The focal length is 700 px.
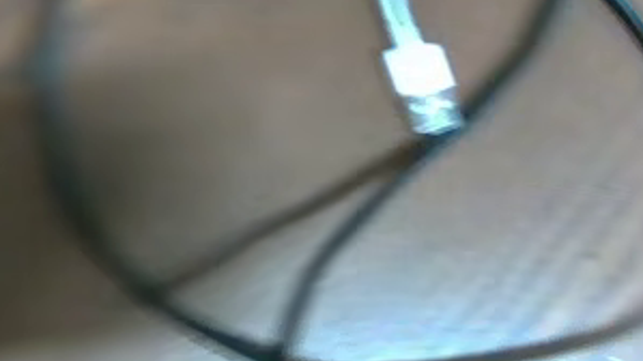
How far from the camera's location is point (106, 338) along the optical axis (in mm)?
194

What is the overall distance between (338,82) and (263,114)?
26 mm

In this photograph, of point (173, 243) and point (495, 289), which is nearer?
point (173, 243)

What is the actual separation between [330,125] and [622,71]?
0.099m

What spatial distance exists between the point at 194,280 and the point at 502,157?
10.2cm

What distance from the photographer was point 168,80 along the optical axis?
20.7cm

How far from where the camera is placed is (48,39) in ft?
0.657

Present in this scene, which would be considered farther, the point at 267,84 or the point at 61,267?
the point at 267,84

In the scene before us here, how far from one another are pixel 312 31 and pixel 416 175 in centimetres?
5.5

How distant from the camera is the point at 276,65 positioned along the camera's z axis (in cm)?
21.5

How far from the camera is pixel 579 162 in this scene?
23.3cm

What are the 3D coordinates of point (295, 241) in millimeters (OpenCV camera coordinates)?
(-8, 18, 210)

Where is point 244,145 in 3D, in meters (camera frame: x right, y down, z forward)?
(-0.024, -0.011, 0.210)

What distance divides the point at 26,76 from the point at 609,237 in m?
0.186

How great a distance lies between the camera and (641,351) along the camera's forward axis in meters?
0.229

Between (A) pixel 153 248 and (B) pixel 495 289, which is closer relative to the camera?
(A) pixel 153 248

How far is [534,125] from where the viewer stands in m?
0.231

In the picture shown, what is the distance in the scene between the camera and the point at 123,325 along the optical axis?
0.642 feet

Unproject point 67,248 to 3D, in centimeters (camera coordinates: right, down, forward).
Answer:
(-7.3, 2.0, 19.4)

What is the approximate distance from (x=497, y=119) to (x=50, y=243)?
0.466 ft

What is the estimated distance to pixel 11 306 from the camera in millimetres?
189
